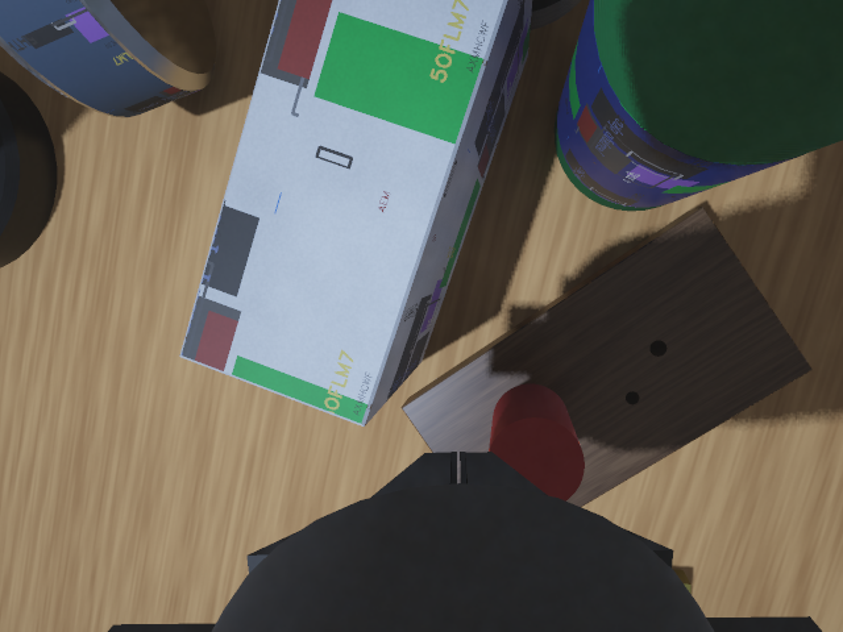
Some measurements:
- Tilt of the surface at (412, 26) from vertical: 90°
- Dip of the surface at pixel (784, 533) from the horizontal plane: 0°
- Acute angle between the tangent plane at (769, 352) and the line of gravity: 90°
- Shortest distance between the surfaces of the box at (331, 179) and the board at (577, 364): 0.009 metres
